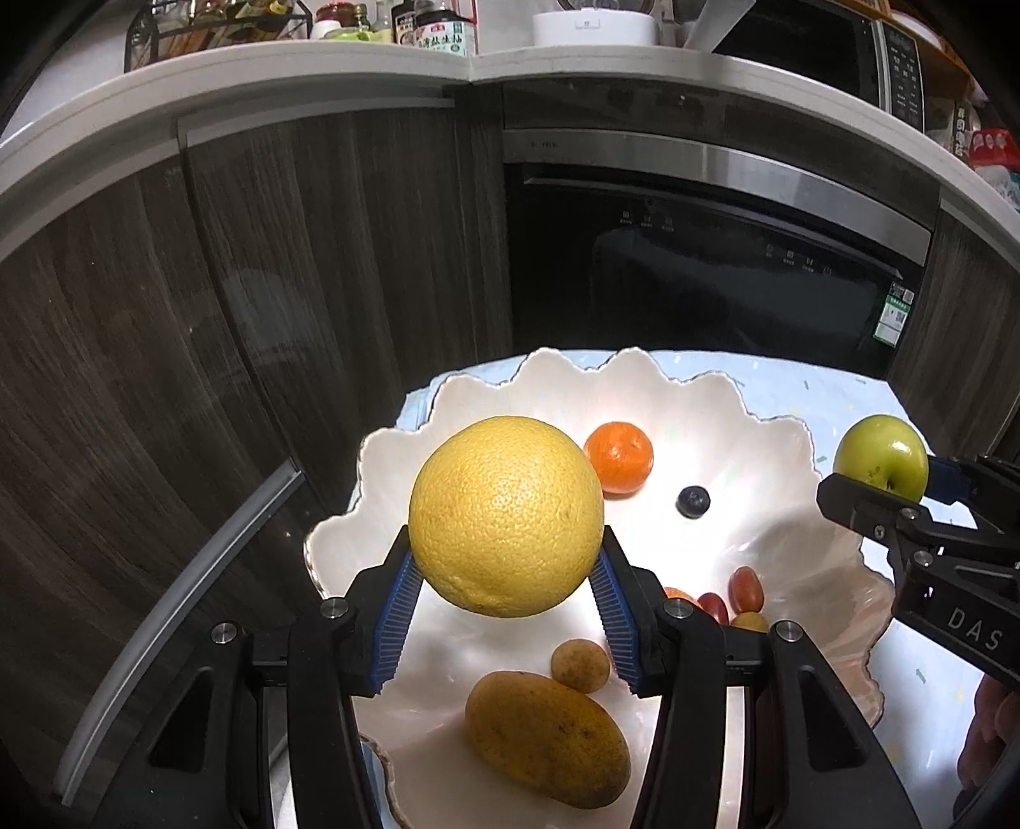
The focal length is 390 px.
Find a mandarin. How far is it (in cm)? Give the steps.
Position in the image: (619, 458)
Edge pixels: (606, 423), (638, 491)
Span in the image = sqrt((638 - 606)^2 + (491 - 423)^2) = 75 px
True span: about 4.6 cm
Depth = focal length * true span / span in the image = 390 * 4.6 / 75 = 23.9 cm
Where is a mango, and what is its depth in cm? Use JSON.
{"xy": [546, 738], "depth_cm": 11.0}
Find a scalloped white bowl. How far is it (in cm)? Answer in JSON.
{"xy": [733, 409], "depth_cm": 22.4}
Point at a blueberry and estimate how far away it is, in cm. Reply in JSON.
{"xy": [693, 501], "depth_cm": 22.0}
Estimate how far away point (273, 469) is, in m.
0.338
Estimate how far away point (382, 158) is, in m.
0.322
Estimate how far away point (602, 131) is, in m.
0.357
